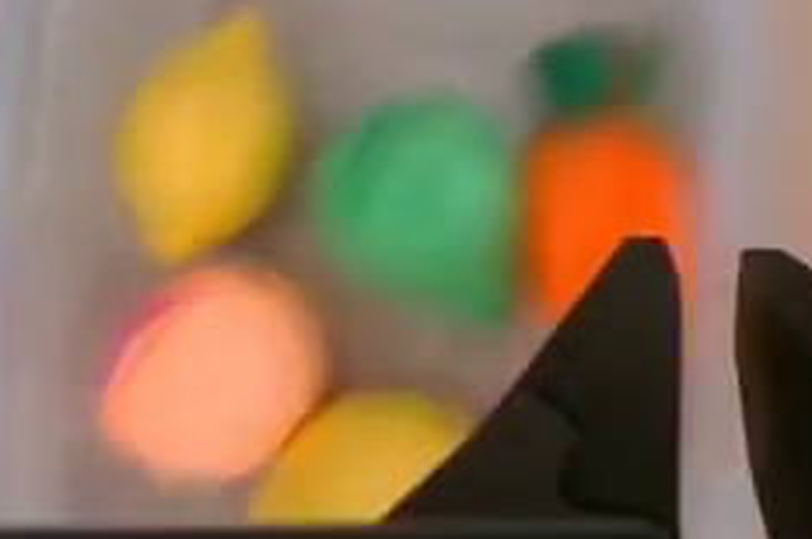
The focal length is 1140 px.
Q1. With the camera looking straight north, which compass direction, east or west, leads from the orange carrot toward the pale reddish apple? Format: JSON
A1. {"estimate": "west"}

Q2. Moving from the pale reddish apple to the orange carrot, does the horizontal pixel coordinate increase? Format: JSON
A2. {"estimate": "yes"}

